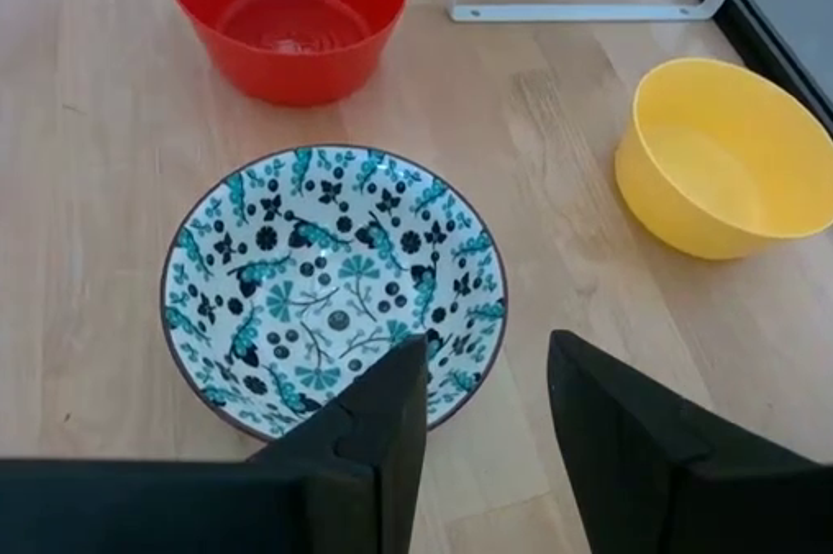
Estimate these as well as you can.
### How much do the fingers need to go left or right to get in line with the blue-patterned bowl at column 335, row 292? [inches]
left: 2.1 in

### What's the approach distance from the fingertips to the blue-patterned bowl at column 335, row 292? [inches]
4.7 in

